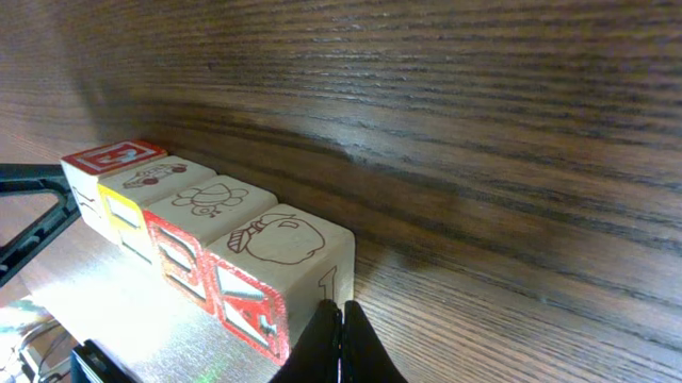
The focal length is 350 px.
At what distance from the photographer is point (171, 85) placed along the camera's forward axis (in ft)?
0.417

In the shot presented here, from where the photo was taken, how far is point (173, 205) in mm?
107

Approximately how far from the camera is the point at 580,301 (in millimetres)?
71

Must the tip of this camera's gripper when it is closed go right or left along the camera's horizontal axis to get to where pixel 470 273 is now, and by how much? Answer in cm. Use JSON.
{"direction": "right", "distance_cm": 3.2}

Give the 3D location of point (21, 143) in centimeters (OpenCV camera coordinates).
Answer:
(-26.0, -3.9, 28.2)

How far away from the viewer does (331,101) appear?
88 mm

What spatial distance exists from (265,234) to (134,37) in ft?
0.314

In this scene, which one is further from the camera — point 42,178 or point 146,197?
point 42,178

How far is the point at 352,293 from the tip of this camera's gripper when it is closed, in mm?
15

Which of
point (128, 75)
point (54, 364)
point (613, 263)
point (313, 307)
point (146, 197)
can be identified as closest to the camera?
point (613, 263)

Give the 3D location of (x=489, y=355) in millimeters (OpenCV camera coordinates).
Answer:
(40, 43, 89)

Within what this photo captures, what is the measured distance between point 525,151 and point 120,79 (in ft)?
0.517

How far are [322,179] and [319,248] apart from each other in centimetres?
2.0

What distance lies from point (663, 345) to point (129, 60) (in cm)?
18.2

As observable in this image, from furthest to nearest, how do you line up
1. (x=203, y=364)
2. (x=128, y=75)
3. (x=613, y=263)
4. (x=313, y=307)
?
1. (x=203, y=364)
2. (x=128, y=75)
3. (x=313, y=307)
4. (x=613, y=263)

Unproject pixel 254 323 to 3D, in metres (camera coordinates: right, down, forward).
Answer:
(-0.022, 0.035, 0.090)

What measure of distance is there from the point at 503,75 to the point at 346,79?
0.035 m

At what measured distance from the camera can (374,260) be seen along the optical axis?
0.328 ft

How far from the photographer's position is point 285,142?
4.07 inches

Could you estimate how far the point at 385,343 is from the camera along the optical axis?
0.112 metres

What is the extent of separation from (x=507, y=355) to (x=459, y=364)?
1.5 centimetres

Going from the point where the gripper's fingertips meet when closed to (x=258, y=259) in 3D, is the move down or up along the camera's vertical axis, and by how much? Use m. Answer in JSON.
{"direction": "up", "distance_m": 0.017}

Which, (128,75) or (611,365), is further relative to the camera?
(128,75)

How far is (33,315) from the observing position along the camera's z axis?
1872mm

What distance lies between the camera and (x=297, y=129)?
9.9 centimetres

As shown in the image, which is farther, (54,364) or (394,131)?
(54,364)

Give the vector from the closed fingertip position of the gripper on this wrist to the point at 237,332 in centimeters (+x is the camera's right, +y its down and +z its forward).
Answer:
(-2.9, 0.6, 0.4)
